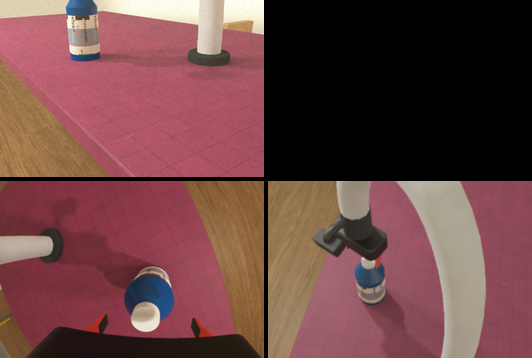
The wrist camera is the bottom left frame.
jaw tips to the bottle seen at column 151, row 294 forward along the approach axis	4.8 centimeters
